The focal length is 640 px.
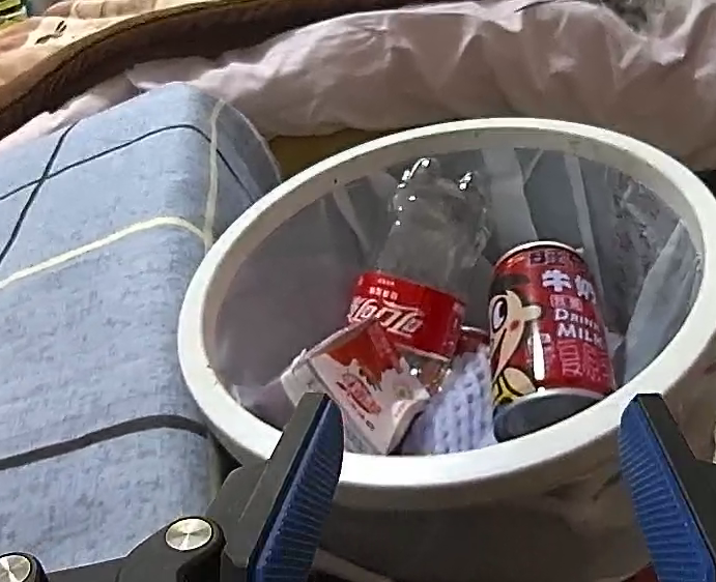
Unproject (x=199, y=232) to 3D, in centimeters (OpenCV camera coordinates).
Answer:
(-9.4, -3.3, 36.8)

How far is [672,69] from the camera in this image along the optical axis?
0.744 metres

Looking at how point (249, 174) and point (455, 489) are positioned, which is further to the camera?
point (249, 174)

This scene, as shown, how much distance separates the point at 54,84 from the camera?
75.4cm

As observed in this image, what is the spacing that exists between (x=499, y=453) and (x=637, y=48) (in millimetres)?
750

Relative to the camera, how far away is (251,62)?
0.735 meters

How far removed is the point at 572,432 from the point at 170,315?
191 millimetres

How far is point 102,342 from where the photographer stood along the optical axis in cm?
28.7

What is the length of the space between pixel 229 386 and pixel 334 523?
2.98 inches

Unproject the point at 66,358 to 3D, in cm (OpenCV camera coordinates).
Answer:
(-14.2, 3.4, 28.6)

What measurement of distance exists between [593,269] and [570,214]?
0.115ft

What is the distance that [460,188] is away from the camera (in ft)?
1.219

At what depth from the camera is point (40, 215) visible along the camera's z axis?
0.422 meters

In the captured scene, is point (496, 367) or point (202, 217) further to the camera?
point (202, 217)

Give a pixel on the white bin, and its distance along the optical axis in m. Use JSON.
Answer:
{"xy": [699, 219], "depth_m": 0.238}

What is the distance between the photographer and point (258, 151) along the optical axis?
634 millimetres

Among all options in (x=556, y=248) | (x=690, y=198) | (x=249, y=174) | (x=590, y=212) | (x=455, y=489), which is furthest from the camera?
(x=249, y=174)

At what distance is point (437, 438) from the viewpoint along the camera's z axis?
0.941 feet
